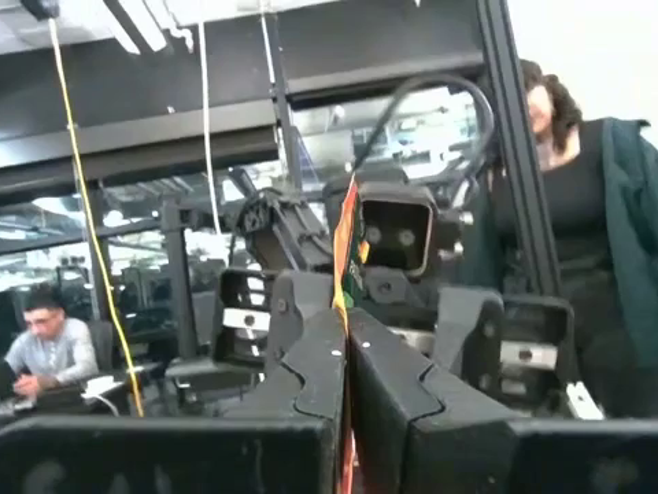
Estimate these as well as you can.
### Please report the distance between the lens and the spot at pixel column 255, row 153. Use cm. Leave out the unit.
308.3

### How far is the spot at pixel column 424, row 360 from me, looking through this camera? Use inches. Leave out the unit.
3.0

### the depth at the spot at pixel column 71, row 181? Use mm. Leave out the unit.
3051

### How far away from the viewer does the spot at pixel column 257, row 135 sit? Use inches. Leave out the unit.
120.9

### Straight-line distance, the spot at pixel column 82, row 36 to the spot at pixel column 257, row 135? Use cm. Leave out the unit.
144.8

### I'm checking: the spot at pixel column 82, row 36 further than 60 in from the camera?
yes

